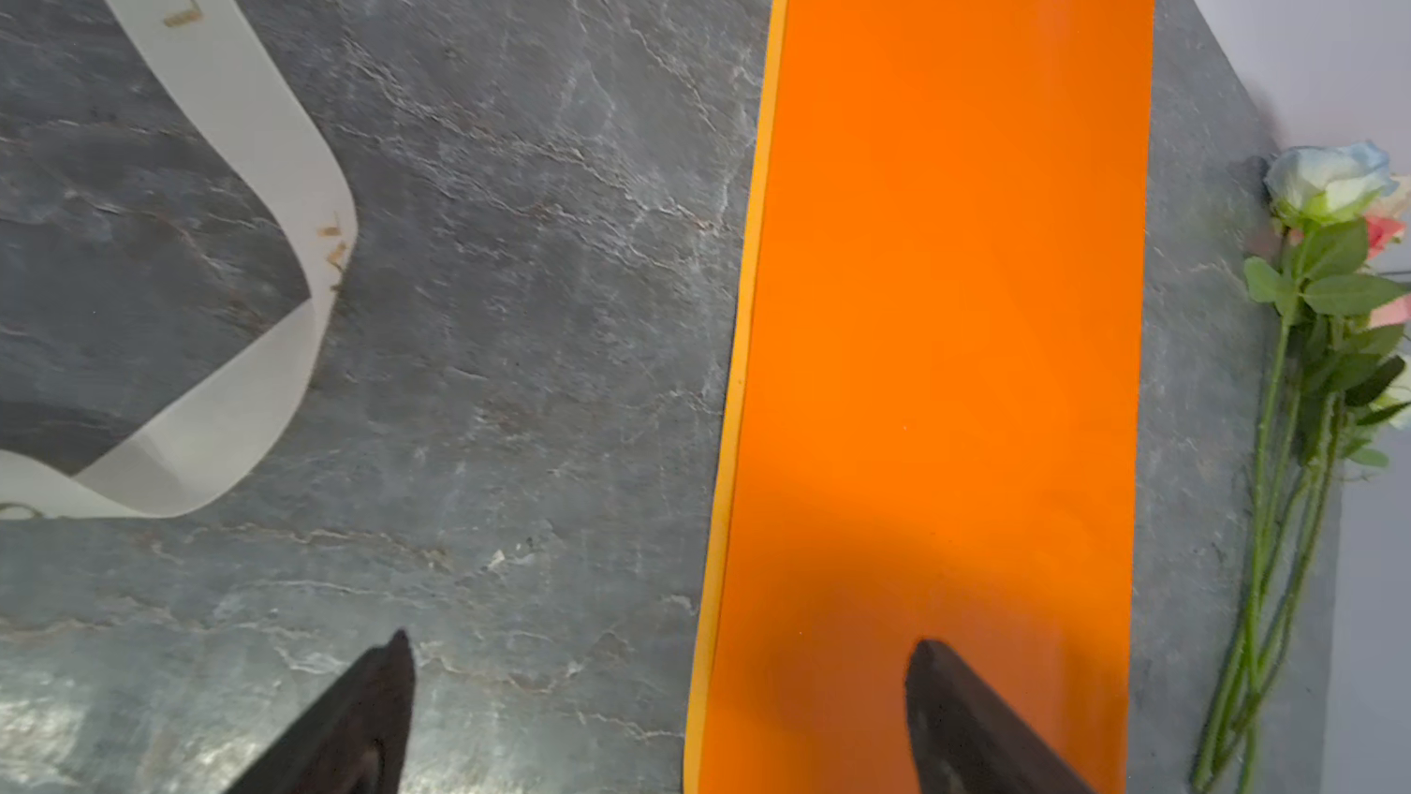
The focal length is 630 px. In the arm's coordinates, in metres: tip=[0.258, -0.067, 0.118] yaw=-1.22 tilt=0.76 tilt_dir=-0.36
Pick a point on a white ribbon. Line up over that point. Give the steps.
White ribbon: at (240, 93)
Spot straight below the gripper: (442, 537)
Offset right in the picture: about -0.056 m
Offset up in the picture: about 0.113 m
Picture right, in the arm's axes = (cos(yaw), sin(yaw)) = (cos(-1.22), sin(-1.22)) = (0.344, -0.939)
Picture up, in the arm's axes = (-sin(yaw), cos(yaw)) = (0.939, 0.344)
Move = offset right * picture right + offset up * picture up = -0.056 * (0.344, -0.939) + 0.113 * (0.939, 0.344) = (0.087, 0.091) m
Target = tip + move = (0.258, -0.067) + (0.087, 0.091) = (0.345, 0.024) m
Length of the move = sqrt(0.087^2 + 0.091^2) = 0.126 m
Lined up to begin with (within 0.02 m)? 0.126 >= 0.02, so no
